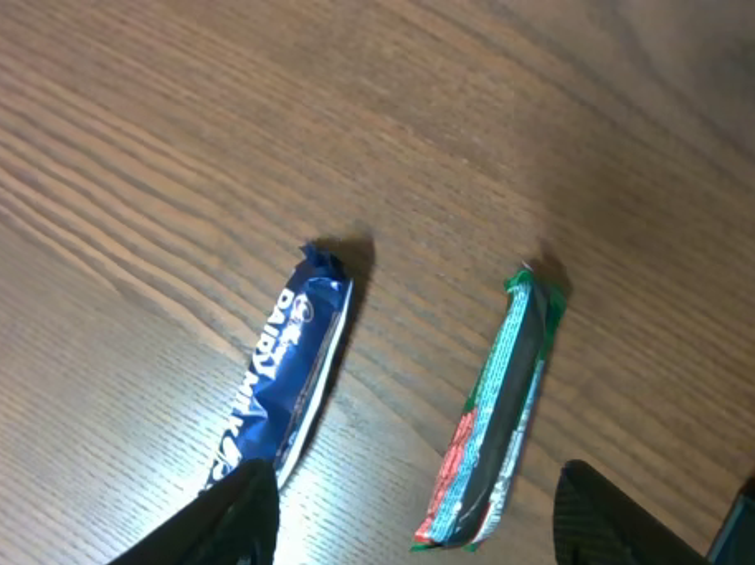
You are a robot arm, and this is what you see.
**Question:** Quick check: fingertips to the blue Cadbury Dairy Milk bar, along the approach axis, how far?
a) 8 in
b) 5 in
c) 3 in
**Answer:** b)

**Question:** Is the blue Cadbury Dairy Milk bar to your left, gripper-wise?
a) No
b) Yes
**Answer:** b)

